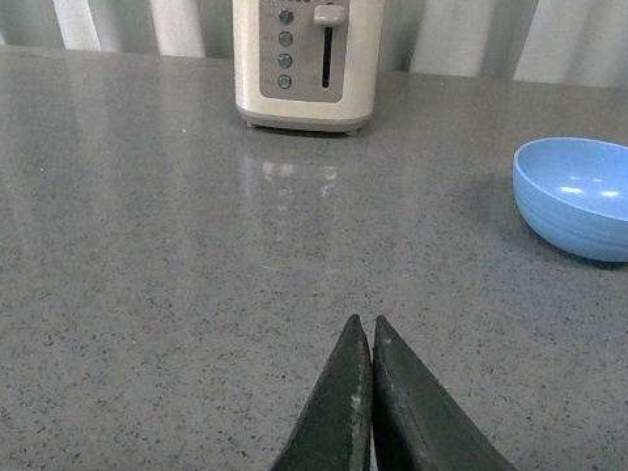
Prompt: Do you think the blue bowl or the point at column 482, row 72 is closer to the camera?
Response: The blue bowl

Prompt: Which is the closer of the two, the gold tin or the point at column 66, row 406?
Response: No gold tin in view

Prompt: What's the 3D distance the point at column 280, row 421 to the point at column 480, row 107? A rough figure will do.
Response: 22 inches

